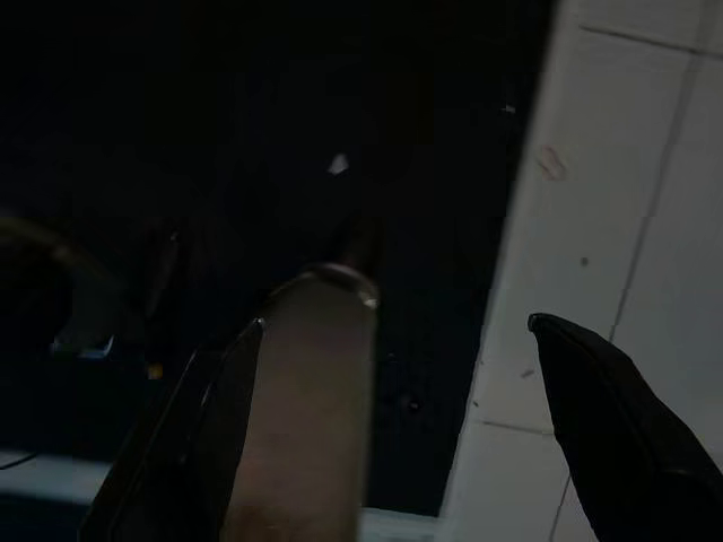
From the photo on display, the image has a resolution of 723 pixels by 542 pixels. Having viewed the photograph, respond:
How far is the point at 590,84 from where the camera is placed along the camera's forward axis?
22.70 inches

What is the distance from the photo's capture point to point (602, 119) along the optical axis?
58.7 cm

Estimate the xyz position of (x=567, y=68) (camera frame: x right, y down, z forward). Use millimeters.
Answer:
(256, -244, 570)

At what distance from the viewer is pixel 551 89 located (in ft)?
1.88

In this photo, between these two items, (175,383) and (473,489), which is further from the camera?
(473,489)

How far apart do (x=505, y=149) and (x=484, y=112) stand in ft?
0.18

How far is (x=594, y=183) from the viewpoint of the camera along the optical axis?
0.60 meters

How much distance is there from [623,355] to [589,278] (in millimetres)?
617

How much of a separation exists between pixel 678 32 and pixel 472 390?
53.2 cm

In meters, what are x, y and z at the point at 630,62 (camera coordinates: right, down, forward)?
(0.339, -0.254, 0.576)

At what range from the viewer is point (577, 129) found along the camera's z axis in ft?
1.92

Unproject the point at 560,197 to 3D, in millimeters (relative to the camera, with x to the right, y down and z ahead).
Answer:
(263, -88, 605)

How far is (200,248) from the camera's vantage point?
581mm

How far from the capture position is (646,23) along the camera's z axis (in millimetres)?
573

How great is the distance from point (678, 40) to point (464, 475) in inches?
25.54

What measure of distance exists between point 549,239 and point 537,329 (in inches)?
22.04

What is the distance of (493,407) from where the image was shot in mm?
638

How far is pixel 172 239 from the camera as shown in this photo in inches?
22.56

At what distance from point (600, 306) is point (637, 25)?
1.202 ft

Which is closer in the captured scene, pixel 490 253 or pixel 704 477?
pixel 704 477

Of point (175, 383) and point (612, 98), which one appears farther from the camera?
point (612, 98)
